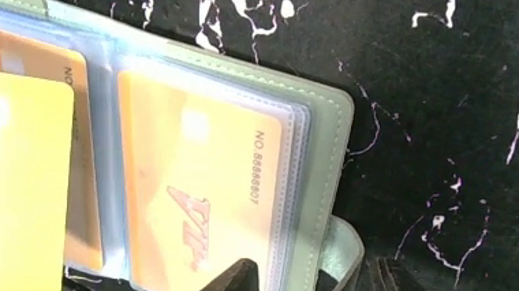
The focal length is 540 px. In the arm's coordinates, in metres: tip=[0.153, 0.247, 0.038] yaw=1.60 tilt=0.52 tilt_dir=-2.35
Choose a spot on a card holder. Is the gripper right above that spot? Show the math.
Card holder: pixel (323, 242)
Going straight down, the gripper lands at: (340, 228)
Gap right in the picture ≈ -0.005 m
Gap up in the picture ≈ -0.006 m
Picture right, in the arm's axes = (cos(yaw), sin(yaw)) = (cos(1.60), sin(1.60)) = (-0.029, 1.000)
Picture up, in the arm's axes = (-sin(yaw), cos(yaw)) = (-1.000, -0.029)
Move = gap right * picture right + gap up * picture up = -0.005 * (-0.029, 1.000) + (-0.006) * (-1.000, -0.029) = (0.006, -0.005) m
Target = tip + move = (0.153, 0.247) + (0.006, -0.005) = (0.159, 0.242) m
Distance to move = sqrt(0.006^2 + (-0.005)^2) = 0.008 m
Lined up (within 0.02 m)? 0.008 < 0.02, so yes
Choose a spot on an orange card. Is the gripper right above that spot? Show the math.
Orange card: pixel (201, 155)
Going straight down, the gripper lands at: (340, 228)
Gap right in the picture ≈ -0.042 m
Gap up in the picture ≈ 0.021 m
Picture right, in the arm's axes = (cos(yaw), sin(yaw)) = (cos(1.60), sin(1.60)) = (-0.029, 1.000)
Picture up, in the arm's axes = (-sin(yaw), cos(yaw)) = (-1.000, -0.029)
Move = gap right * picture right + gap up * picture up = -0.042 * (-0.029, 1.000) + 0.021 * (-1.000, -0.029) = (-0.020, -0.043) m
Target = tip + move = (0.153, 0.247) + (-0.020, -0.043) = (0.133, 0.204) m
Distance to move = sqrt((-0.020)^2 + (-0.043)^2) = 0.047 m
Lined up (within 0.02 m)? 0.047 >= 0.02, so no
